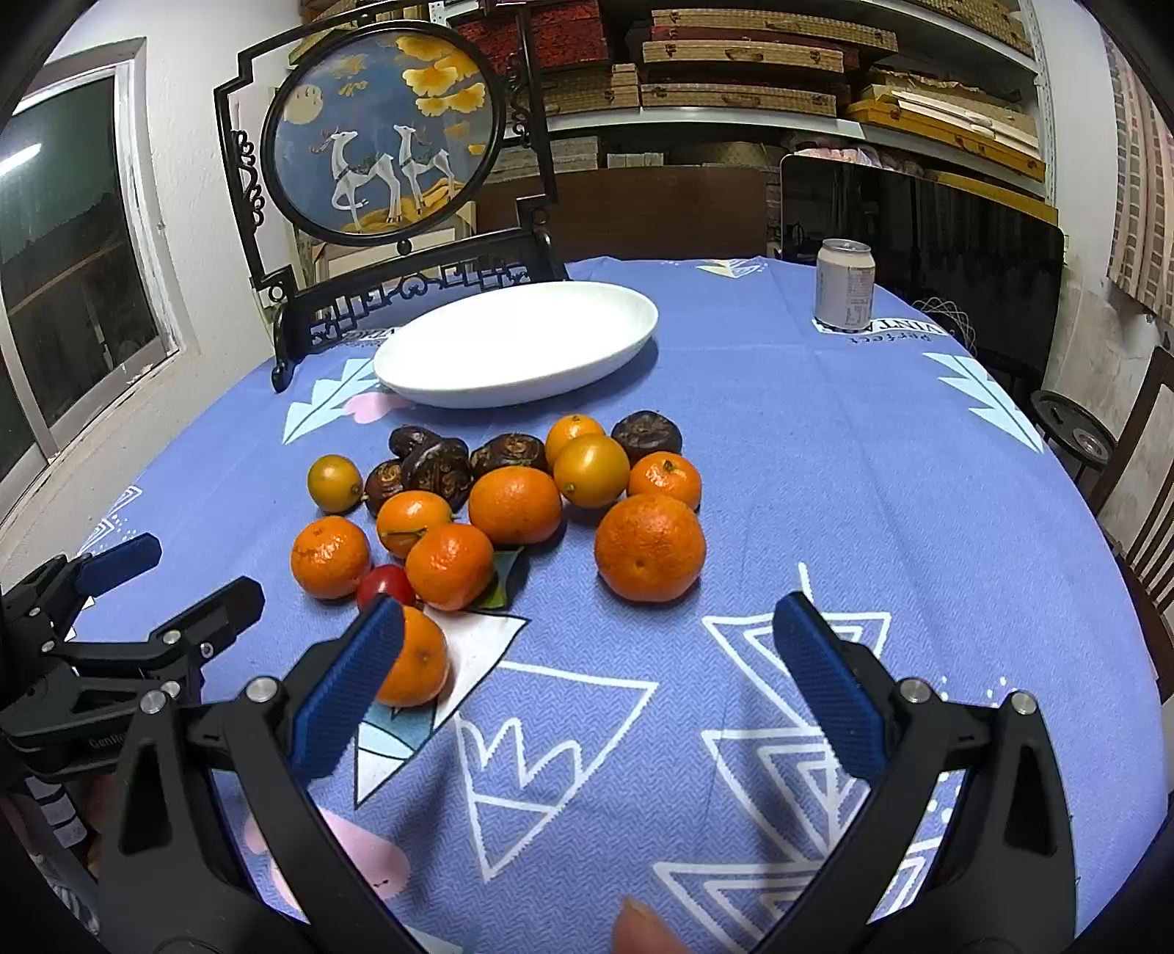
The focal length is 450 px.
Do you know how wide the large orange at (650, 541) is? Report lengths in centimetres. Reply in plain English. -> Approximately 4 cm.
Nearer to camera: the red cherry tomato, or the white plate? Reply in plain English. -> It's the red cherry tomato.
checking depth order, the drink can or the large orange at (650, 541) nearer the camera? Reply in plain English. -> Pretty sure it's the large orange.
